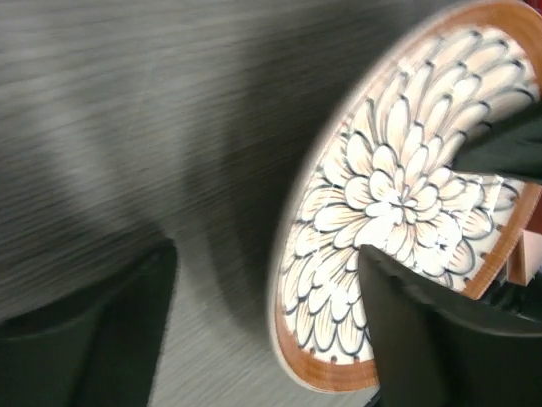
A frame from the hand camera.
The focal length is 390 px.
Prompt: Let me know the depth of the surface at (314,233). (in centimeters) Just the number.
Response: 18.3

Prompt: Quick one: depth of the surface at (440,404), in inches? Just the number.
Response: 3.1

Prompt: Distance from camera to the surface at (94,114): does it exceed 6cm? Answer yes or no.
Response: Yes.

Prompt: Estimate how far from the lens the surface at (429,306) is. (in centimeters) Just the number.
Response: 8.6

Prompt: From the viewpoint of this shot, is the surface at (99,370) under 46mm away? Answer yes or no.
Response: No.

